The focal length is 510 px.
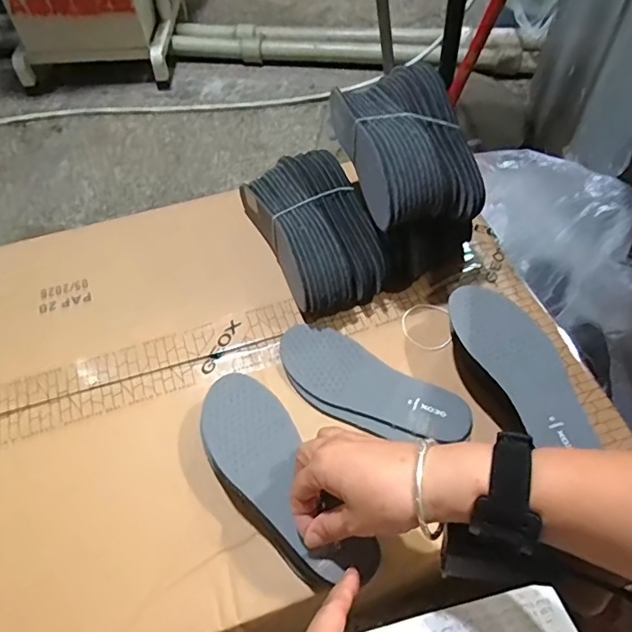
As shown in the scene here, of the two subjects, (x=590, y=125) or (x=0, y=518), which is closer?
(x=0, y=518)

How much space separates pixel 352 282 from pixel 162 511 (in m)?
0.27

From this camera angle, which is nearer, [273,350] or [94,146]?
[273,350]

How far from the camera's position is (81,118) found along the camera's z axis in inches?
54.58

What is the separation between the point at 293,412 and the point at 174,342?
0.484 feet

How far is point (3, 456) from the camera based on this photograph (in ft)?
1.54

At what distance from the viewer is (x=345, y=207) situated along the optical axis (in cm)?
55.1

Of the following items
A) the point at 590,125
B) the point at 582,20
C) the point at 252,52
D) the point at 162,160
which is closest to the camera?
the point at 590,125

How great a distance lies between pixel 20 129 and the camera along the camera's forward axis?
4.538 ft

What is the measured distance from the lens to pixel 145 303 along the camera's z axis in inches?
22.84

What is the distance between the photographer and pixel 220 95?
145.5 centimetres

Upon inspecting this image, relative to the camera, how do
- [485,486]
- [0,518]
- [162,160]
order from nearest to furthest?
1. [485,486]
2. [0,518]
3. [162,160]

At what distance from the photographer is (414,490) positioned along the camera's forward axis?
1.003 ft

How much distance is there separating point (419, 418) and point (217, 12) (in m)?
1.69

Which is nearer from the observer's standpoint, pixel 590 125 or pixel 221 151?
pixel 590 125

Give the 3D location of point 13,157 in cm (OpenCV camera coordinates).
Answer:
(-76.9, -40.3, 130.9)

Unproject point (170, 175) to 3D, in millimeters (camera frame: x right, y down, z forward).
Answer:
(-353, -342, 1251)

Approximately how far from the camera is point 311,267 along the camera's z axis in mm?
502

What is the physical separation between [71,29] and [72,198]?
0.49 metres

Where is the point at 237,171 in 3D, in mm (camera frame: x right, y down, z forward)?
(-188, -347, 1239)

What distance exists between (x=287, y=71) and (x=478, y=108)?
0.59 metres

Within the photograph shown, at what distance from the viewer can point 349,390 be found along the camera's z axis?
1.607ft

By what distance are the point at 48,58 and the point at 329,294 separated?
4.363 ft
